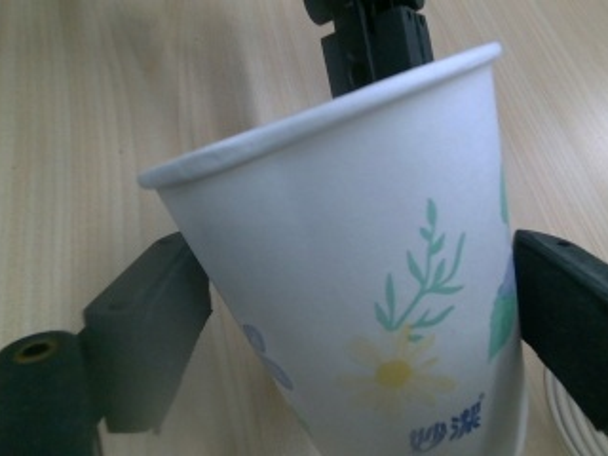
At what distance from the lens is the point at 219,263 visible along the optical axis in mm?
65

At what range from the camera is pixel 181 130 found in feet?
0.612

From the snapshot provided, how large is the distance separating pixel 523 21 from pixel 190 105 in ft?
0.920

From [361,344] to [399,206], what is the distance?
0.071 feet

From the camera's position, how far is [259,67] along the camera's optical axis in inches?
8.59

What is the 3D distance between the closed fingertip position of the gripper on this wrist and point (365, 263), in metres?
0.055

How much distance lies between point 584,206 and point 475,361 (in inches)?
8.62

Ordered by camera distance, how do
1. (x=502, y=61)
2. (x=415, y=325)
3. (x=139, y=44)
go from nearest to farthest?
(x=415, y=325)
(x=139, y=44)
(x=502, y=61)

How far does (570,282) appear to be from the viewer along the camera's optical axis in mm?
70

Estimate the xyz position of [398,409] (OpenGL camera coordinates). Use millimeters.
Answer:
(15, -29, -66)

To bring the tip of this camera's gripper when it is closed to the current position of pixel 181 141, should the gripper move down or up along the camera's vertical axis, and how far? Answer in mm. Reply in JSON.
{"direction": "up", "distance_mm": 44}

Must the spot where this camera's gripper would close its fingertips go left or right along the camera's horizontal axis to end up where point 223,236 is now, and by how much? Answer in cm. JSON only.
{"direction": "left", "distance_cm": 2.5}

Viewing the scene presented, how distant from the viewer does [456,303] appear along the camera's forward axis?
0.063 metres

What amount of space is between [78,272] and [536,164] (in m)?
0.244

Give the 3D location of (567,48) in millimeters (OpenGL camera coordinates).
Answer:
(210, 143, -318)

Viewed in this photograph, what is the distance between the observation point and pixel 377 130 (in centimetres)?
5.2

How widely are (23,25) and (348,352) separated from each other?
0.215 meters

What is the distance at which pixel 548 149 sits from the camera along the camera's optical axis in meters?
0.251

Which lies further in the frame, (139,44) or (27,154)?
(139,44)

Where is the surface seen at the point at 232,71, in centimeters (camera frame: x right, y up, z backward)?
(-3.6, 8.0, -21.2)

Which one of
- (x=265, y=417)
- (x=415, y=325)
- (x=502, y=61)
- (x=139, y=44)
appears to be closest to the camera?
(x=415, y=325)

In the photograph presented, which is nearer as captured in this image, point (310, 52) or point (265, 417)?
point (265, 417)

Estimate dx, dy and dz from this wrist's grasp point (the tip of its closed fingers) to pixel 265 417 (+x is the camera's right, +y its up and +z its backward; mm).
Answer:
(-27, -58, -29)

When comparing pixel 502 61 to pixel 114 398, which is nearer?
pixel 114 398

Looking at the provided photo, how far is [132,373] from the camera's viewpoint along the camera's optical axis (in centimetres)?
6.5

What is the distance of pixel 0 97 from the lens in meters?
0.171

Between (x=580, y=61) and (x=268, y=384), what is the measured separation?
0.341 m
